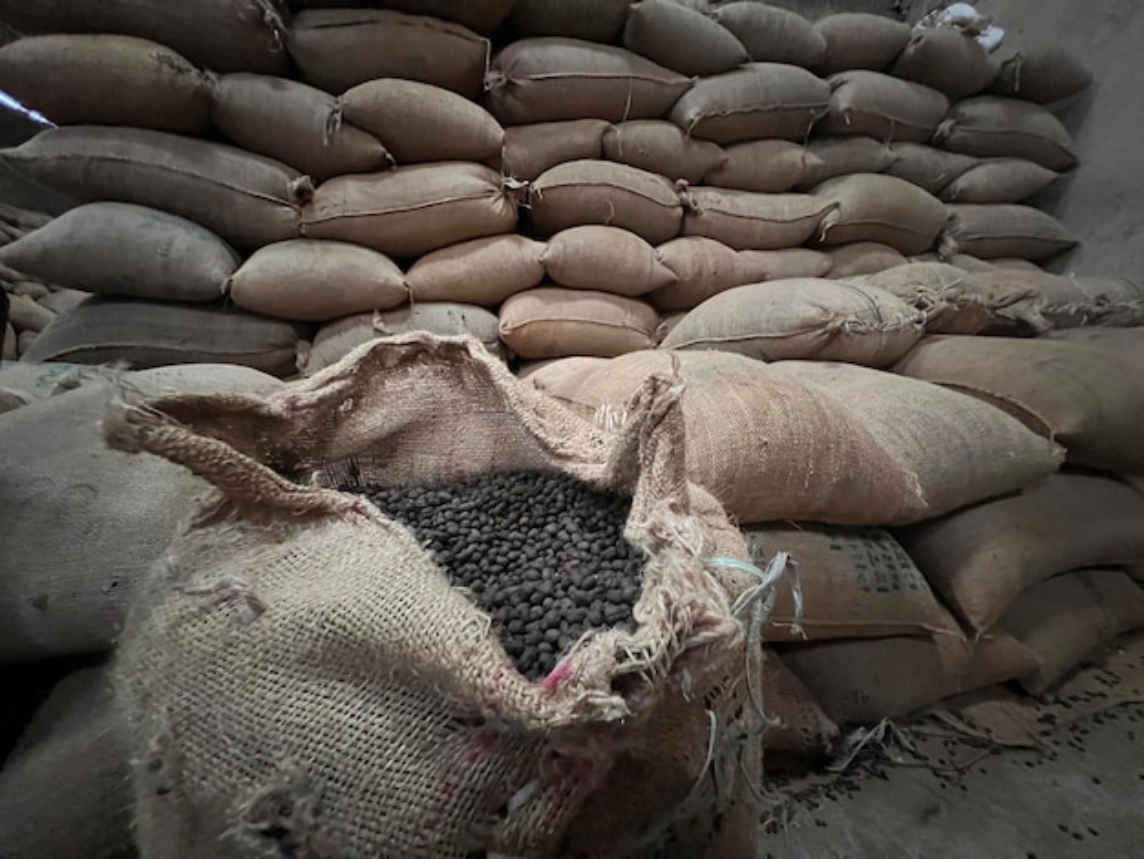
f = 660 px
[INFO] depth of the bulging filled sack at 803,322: 5.7 ft
